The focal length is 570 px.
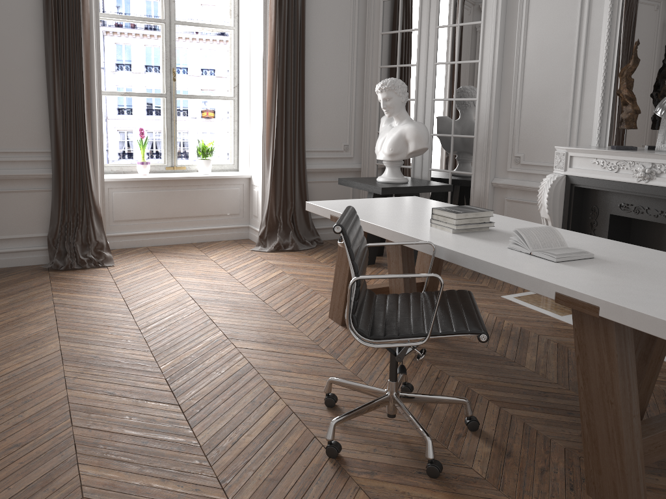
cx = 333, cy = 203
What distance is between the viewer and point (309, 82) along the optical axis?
588 cm

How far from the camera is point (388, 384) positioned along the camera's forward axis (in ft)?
7.94

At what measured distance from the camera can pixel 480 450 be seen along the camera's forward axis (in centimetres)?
231

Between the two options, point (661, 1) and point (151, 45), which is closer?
point (661, 1)

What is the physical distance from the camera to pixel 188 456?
2.22m

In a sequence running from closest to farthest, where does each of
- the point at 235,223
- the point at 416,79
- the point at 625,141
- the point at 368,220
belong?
the point at 368,220 < the point at 625,141 < the point at 416,79 < the point at 235,223

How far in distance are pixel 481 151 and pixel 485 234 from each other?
2.41 metres

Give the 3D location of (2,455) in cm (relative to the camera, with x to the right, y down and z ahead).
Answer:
(-126, 96, 220)

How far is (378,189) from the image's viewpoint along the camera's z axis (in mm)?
4781

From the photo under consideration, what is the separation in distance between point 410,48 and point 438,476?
433 centimetres

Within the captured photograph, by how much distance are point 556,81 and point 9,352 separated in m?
4.28

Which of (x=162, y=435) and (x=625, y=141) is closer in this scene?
(x=162, y=435)

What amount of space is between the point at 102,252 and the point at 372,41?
3337mm

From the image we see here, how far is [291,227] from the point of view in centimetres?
574

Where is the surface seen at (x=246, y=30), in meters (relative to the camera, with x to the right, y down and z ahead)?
(-0.90, -1.79, 5.95)

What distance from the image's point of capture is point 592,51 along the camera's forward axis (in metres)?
4.43

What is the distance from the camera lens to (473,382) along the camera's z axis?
292 cm

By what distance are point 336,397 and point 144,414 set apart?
85 centimetres

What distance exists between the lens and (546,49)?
470 cm

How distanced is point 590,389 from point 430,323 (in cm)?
60

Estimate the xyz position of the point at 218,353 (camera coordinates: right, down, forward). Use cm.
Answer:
(-64, 84, 318)

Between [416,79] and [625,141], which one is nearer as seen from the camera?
[625,141]

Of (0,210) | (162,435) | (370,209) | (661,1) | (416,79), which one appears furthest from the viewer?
(416,79)
